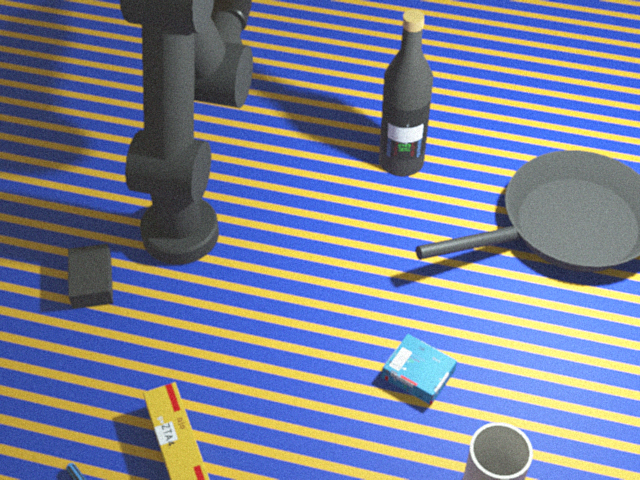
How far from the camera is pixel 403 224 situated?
1.62 m

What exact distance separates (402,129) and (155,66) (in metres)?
0.42

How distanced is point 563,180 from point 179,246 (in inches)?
24.96

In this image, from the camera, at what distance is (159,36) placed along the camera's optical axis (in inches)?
53.02

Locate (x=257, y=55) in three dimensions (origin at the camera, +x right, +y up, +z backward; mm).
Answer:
(-115, 340, -1882)

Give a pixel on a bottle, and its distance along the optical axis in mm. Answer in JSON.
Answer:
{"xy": [406, 103], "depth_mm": 1561}

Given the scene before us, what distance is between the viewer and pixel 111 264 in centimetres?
157.2

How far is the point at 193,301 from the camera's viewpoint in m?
1.53

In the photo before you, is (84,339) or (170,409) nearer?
(170,409)

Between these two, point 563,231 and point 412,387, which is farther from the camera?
point 563,231

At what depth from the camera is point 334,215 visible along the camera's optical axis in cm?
163.6

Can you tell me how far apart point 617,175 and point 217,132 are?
669 millimetres

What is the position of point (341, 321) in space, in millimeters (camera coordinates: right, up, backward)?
(32, -120, -1506)

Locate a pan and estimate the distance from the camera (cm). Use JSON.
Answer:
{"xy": [566, 212], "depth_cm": 163.3}

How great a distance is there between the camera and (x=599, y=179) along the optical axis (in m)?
1.67

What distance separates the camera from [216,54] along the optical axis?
56.26 inches

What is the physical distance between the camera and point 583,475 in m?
1.35

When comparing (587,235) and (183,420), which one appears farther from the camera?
(587,235)

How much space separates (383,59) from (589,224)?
0.51 meters
